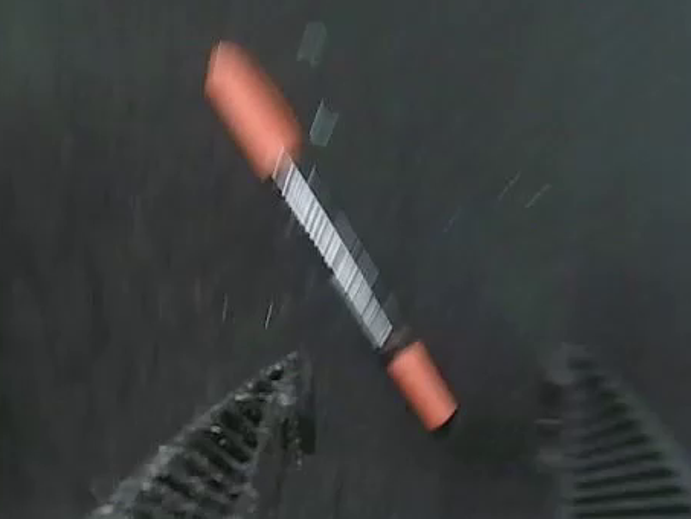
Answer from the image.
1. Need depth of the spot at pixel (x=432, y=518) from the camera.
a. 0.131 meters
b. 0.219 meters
b
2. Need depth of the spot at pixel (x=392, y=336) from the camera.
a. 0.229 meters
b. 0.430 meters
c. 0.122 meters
a
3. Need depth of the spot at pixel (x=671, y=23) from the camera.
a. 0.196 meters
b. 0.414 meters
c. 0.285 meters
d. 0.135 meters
c
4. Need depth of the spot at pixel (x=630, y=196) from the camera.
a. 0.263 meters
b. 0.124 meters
a
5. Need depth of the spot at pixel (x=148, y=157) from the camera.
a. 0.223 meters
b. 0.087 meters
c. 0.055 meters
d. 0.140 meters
a
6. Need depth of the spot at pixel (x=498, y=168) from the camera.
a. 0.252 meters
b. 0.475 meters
a
